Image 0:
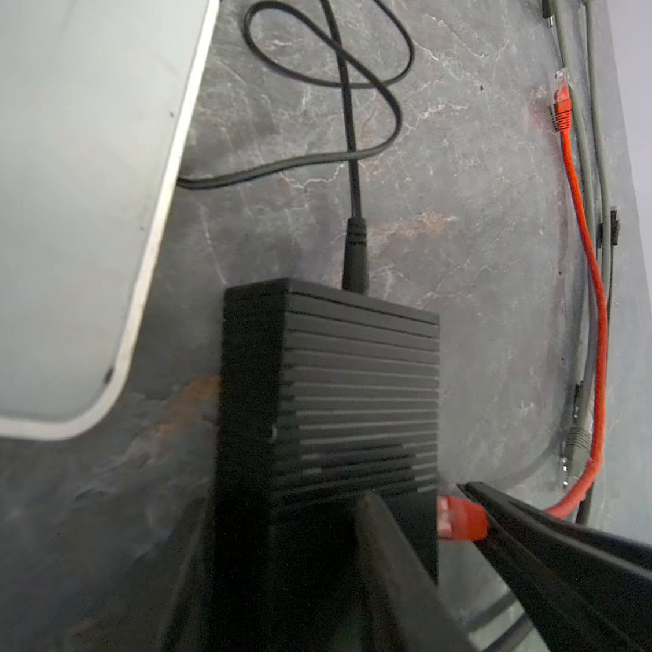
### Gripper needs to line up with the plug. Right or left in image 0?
right

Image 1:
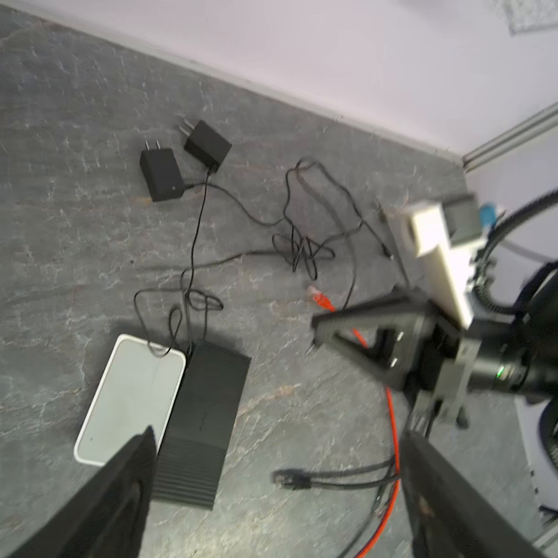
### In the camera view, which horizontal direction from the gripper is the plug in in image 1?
left

